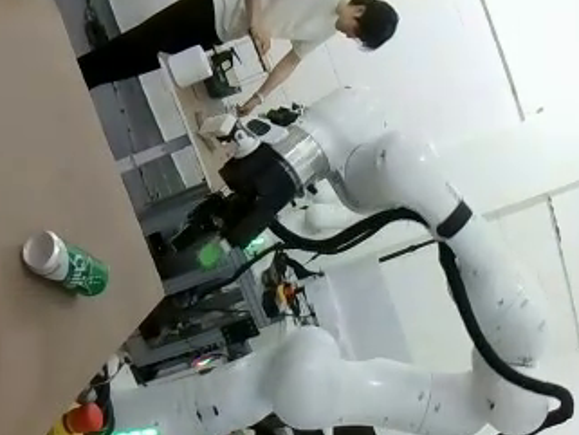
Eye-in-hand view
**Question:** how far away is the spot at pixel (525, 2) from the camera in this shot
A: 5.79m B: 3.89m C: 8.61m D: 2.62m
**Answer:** B

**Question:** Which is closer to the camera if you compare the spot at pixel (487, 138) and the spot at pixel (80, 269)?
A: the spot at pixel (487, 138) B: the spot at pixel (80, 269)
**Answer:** B

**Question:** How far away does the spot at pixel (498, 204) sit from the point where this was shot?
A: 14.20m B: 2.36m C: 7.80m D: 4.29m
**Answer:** D

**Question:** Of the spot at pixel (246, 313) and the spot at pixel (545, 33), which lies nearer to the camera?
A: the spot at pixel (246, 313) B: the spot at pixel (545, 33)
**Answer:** A

